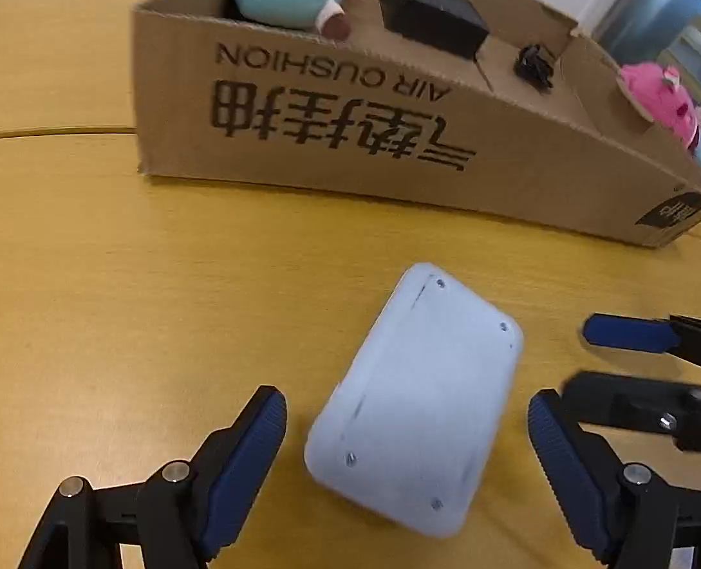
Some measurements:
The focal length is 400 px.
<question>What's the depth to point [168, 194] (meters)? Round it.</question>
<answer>0.18m</answer>
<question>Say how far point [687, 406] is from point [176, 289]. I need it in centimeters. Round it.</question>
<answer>20cm</answer>
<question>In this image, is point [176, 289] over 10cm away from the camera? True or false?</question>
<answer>True</answer>
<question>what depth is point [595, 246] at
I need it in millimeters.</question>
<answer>260mm</answer>
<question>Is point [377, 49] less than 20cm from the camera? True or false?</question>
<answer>False</answer>
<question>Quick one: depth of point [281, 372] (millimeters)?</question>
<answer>155mm</answer>
